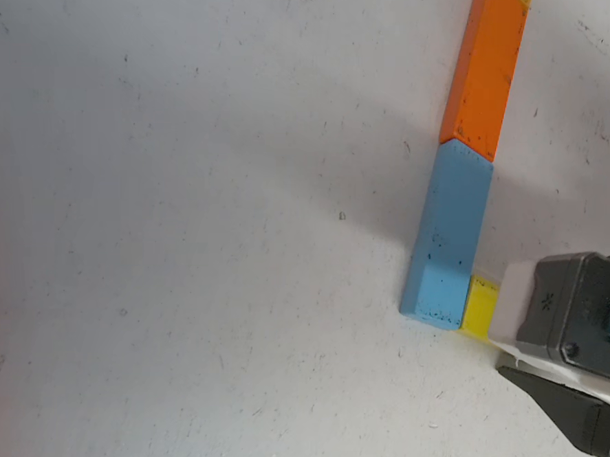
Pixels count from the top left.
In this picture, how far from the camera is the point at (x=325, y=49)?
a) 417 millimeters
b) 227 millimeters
b)
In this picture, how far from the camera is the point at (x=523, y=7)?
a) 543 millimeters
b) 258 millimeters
b)
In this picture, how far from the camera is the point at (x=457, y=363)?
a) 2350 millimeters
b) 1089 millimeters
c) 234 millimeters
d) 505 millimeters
c)
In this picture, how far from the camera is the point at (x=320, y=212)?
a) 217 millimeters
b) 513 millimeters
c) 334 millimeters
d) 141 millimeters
a)
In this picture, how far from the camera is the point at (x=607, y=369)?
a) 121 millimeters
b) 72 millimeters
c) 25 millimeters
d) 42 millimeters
a)
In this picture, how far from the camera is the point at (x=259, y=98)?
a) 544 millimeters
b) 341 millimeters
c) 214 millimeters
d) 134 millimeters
c)
